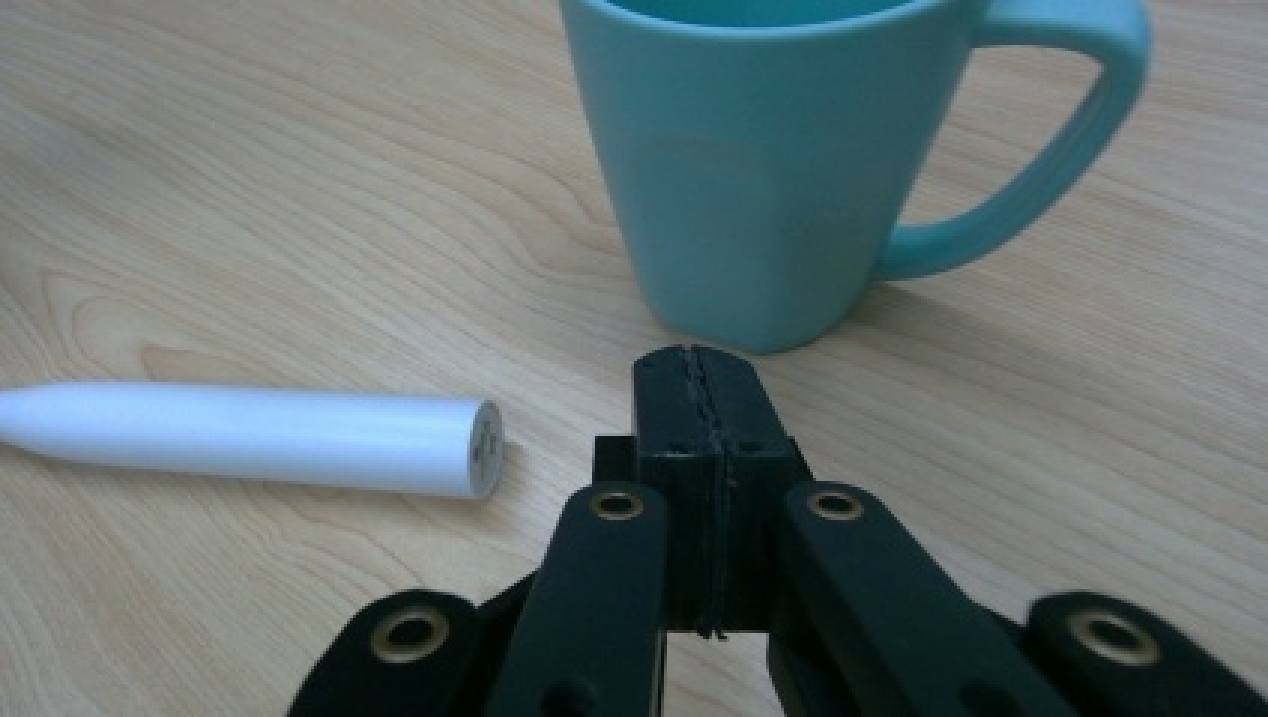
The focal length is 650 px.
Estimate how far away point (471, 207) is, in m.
0.238
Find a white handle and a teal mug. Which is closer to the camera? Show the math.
White handle: at (411, 443), depth ≈ 15.8 cm
Teal mug: at (767, 103), depth ≈ 11.1 cm
Compare the depths: 11.1 < 15.8
Closer: teal mug
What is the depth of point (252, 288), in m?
0.227
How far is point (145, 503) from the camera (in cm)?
18.3
